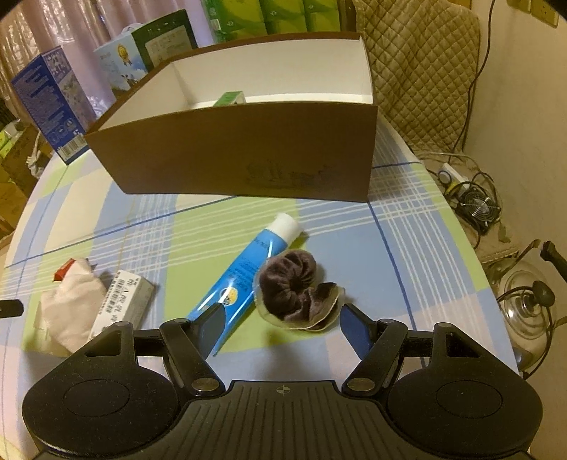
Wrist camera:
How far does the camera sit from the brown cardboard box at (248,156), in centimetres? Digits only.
24.2
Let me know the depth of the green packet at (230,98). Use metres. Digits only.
0.324
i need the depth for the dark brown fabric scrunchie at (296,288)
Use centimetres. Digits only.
19.2
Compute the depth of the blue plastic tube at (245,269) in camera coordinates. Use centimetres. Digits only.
23.4
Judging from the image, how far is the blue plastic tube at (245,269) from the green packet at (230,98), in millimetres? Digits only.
246
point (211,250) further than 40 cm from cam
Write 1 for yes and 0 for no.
0
